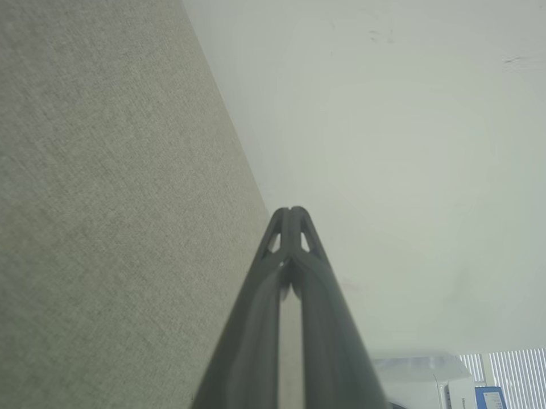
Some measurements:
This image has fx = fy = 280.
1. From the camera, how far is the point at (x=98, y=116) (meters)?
About 0.188 m
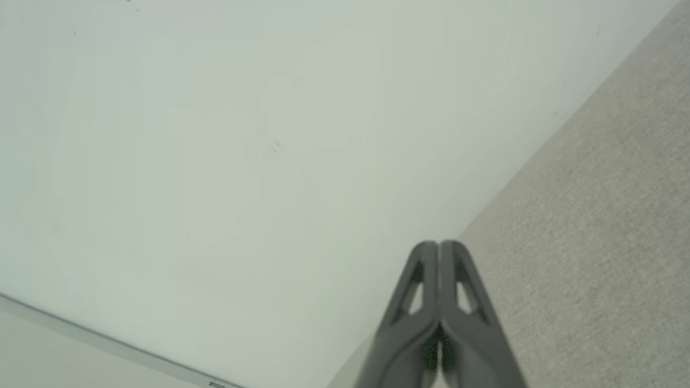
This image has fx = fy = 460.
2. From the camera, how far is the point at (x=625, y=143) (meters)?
About 0.285 m
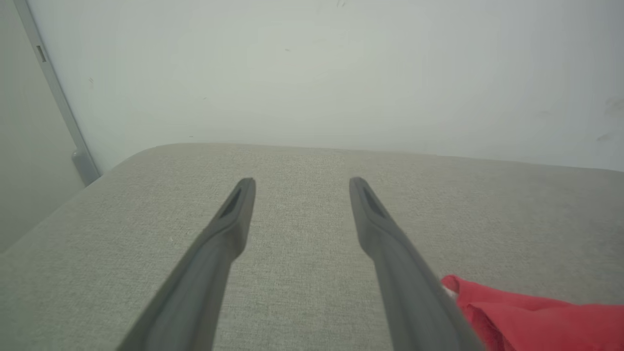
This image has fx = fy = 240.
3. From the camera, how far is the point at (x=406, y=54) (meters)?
About 0.526 m
